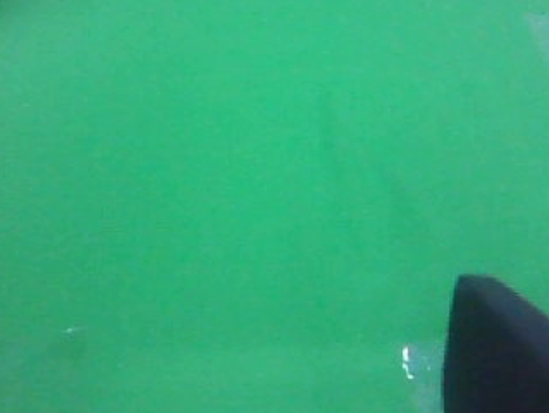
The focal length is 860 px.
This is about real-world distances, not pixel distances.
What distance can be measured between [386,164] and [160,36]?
15.8 cm

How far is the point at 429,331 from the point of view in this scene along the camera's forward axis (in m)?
0.400

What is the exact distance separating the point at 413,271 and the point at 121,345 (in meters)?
0.140

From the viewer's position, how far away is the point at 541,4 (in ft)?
1.752

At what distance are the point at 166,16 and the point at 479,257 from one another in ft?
0.773

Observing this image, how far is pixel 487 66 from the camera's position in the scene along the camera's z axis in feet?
1.641

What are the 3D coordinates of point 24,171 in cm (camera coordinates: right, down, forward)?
(-13.1, -1.8, 44.5)

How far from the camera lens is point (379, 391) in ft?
1.254

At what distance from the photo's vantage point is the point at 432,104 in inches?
18.92

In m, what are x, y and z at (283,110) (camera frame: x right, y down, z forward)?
(0.005, -0.053, 0.475)

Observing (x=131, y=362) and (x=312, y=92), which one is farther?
(x=312, y=92)

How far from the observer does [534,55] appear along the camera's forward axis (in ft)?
1.660

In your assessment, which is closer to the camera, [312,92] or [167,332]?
[167,332]

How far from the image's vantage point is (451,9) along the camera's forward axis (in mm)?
529

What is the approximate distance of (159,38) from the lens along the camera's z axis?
0.507m

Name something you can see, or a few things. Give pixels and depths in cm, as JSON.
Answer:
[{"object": "table", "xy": [262, 66], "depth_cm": 49.5}]
